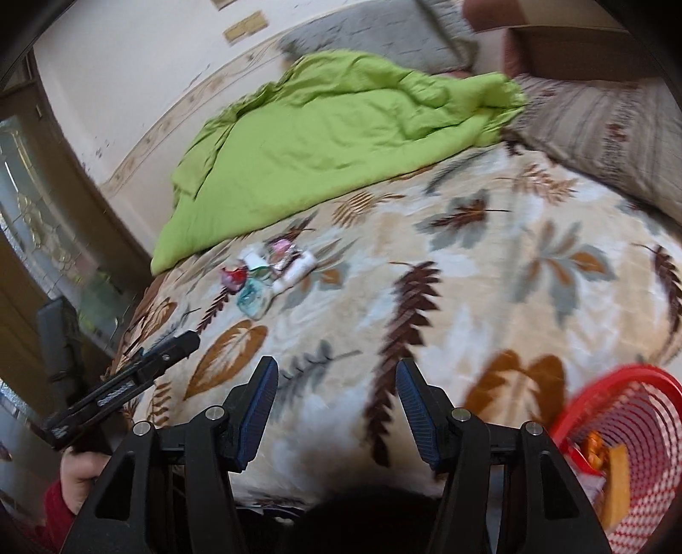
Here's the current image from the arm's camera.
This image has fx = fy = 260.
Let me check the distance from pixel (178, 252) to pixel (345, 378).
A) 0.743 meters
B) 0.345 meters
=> A)
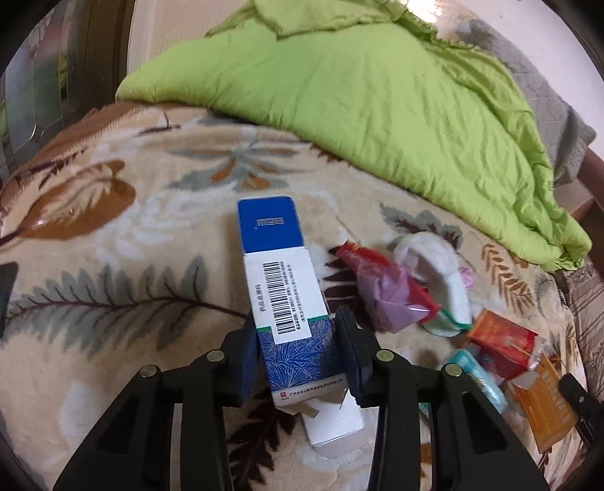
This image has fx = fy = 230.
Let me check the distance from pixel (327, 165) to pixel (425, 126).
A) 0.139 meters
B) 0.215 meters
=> B)
